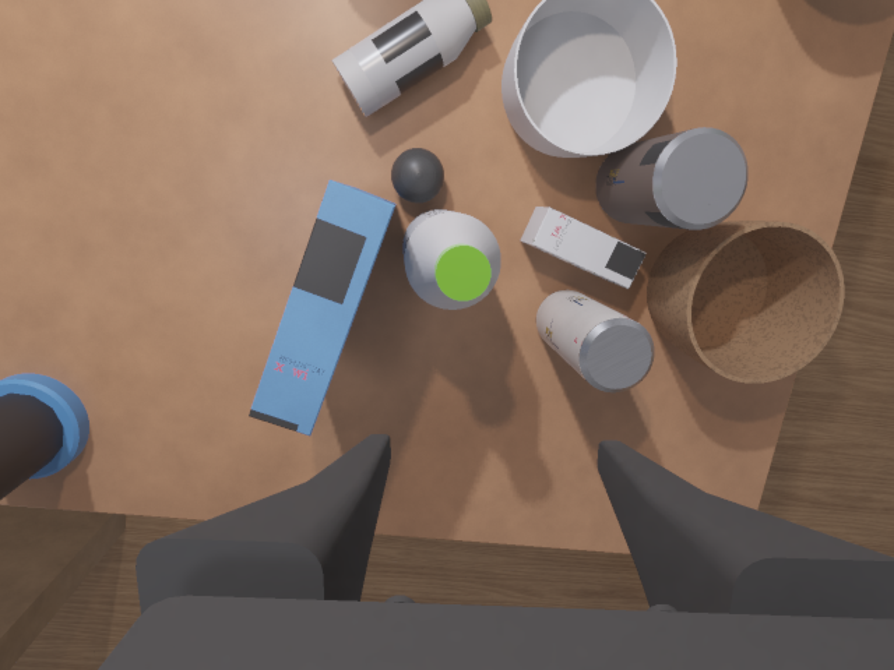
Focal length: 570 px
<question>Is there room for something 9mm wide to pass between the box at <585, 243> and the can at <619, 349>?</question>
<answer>yep</answer>
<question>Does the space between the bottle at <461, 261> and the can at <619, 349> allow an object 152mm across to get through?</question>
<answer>nope</answer>
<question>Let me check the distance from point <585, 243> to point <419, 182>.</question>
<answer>140mm</answer>
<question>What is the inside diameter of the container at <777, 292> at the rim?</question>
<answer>119mm</answer>
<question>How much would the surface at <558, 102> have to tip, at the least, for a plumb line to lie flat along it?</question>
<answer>90 degrees</answer>
